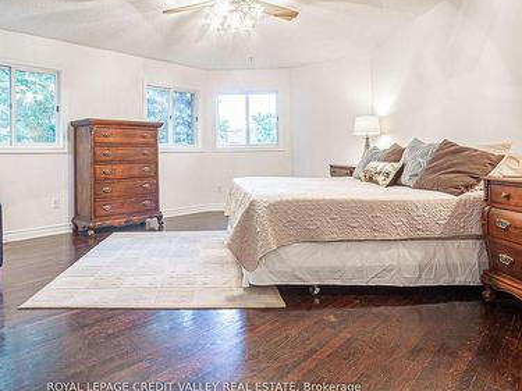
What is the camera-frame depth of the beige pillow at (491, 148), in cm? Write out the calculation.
Edges: (474, 147), (511, 147)
Physical span parallel to the image plane ≈ 25.9 cm
Apparent span = 511 - 474 = 37 px
Focal length ≈ 400 px
Distance from the camera = focal length × physical span / apparent span = 400 × 25.9 / 37 = 280.0 cm
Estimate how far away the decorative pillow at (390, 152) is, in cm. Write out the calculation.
Edges: (378, 159), (404, 148)
Physical span parallel to the image plane ≈ 27.2 cm
Apparent span = √((404 - 378)² + (159 - 148)²) = 28 px
Distance from the camera = focal length × physical span / apparent span = 400 × 27.2 / 28 = 388.6 cm
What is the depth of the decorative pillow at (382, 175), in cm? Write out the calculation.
Edges: (361, 174), (399, 174)
Physical span parallel to the image plane ≈ 33.2 cm
Apparent span = 399 - 361 = 38 px
Distance from the camera = focal length × physical span / apparent span = 400 × 33.2 / 38 = 349.5 cm
